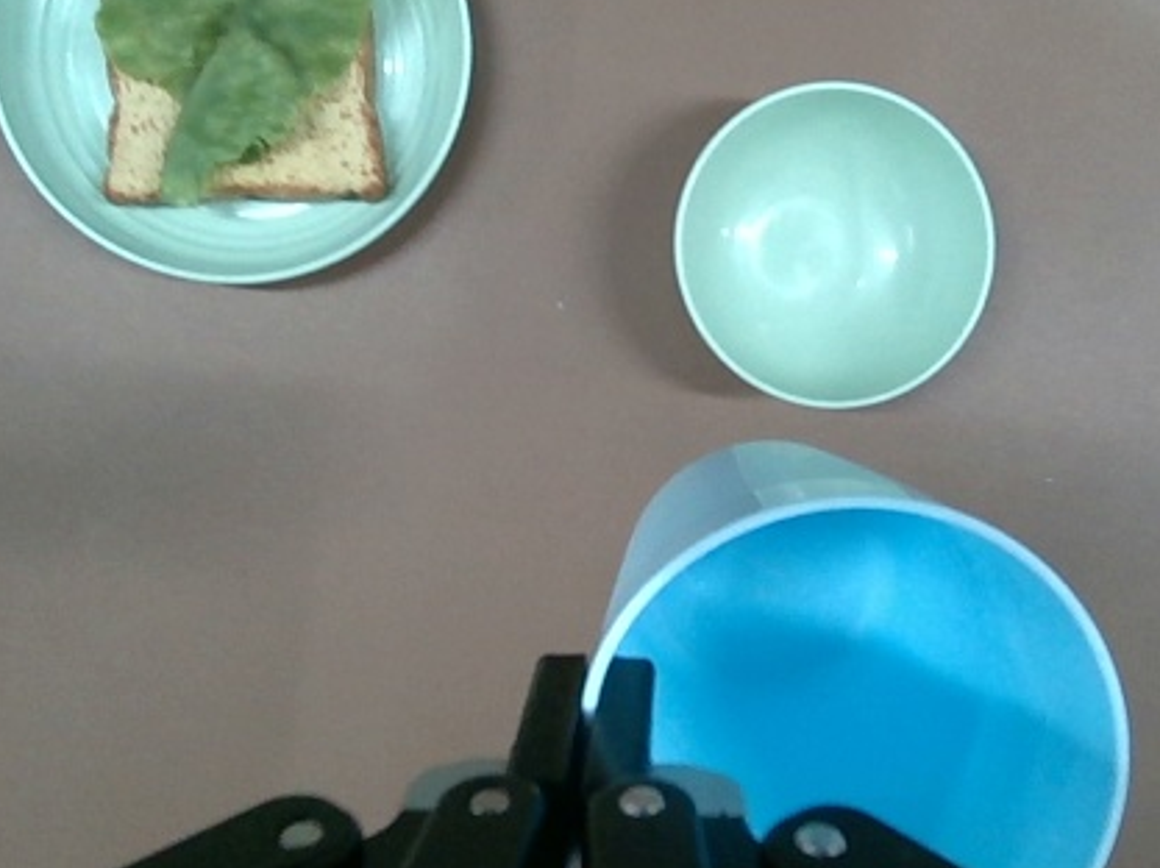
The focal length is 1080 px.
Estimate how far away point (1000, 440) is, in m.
0.512
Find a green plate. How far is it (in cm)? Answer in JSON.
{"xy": [43, 48], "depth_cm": 45.1}
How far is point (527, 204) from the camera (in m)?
0.487
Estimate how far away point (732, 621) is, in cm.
22.6
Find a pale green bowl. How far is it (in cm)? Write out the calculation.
Position in the image: (833, 215)
Opposite edges: (835, 82), (835, 407)
Apparent size = 407 − 82 = 325 px
True size ≈ 13.6 cm
Depth = focal length × true size ÷ apparent size = 1080 × 13.6 ÷ 325 = 45.2 cm
